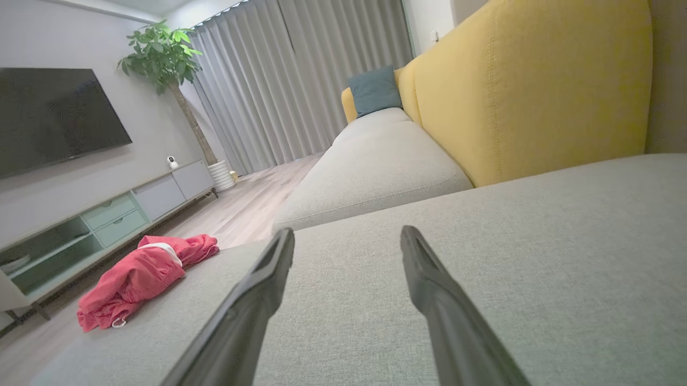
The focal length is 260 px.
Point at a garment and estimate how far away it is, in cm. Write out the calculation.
Location: (141, 275)
Opposite edges: (126, 255), (157, 295)
Apparent span = √((157 − 126)² + (295 − 255)²) = 51 px
True span ≈ 8.2 cm
Depth = focal length × true span ÷ apparent span = 260 × 8.2 ÷ 51 = 41.8 cm
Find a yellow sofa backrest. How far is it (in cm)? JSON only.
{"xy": [526, 91], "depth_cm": 47.5}
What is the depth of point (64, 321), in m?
1.407
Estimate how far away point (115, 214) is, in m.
2.031
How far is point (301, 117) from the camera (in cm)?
375.5
